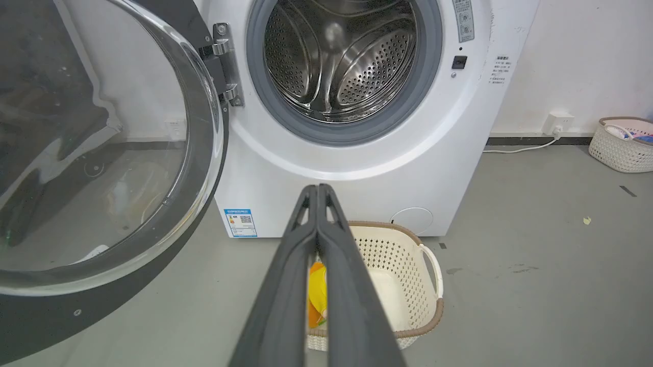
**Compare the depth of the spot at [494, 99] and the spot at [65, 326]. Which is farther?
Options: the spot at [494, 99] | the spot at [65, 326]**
the spot at [494, 99]

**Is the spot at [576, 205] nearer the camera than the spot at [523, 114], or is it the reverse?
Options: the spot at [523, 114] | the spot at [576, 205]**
the spot at [576, 205]

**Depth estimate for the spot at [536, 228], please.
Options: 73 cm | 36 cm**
73 cm

